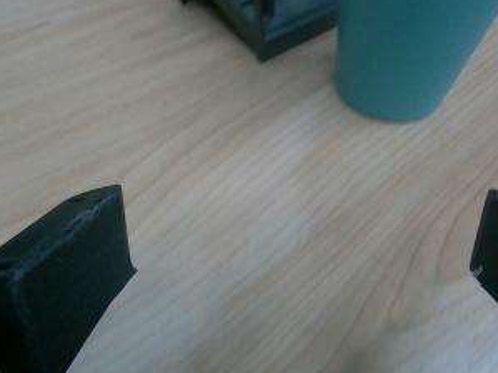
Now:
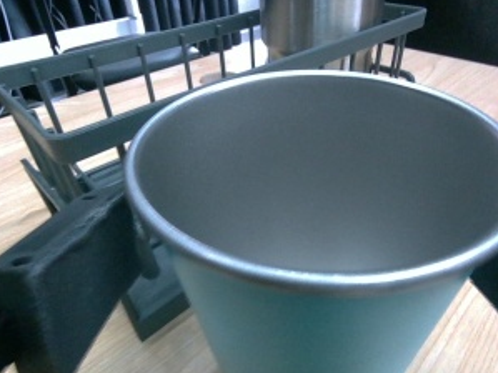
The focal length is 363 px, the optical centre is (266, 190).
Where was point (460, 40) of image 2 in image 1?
out of view
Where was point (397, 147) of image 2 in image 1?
out of view
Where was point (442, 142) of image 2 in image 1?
out of view
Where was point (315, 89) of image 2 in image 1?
out of view
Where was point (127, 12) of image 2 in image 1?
out of view
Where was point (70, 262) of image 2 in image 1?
on the gripper
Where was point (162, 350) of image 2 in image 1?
[278, 68]
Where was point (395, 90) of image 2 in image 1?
out of view
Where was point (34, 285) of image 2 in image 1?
on the gripper
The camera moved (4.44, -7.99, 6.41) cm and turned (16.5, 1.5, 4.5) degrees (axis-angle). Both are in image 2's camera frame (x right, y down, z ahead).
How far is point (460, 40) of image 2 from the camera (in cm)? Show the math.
Match in image 1: out of view, so can't triangulate
Estimated depth ≈ 116.5 cm
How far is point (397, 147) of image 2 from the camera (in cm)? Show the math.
Match in image 1: out of view, so can't triangulate
Estimated depth ≈ 10.2 cm
